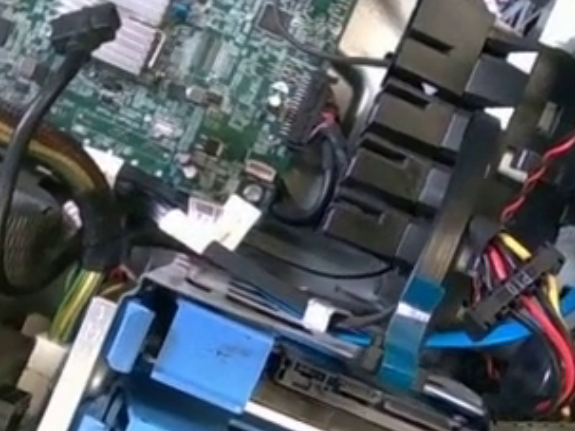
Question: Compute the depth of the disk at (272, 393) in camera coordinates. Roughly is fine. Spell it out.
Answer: twenty centimetres

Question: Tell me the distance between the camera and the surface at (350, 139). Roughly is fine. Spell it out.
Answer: thirty-four centimetres

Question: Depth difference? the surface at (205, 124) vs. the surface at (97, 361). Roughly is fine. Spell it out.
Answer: fourteen centimetres

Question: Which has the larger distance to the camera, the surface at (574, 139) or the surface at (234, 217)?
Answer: the surface at (234, 217)

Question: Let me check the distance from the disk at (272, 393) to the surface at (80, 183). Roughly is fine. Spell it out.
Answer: eleven centimetres

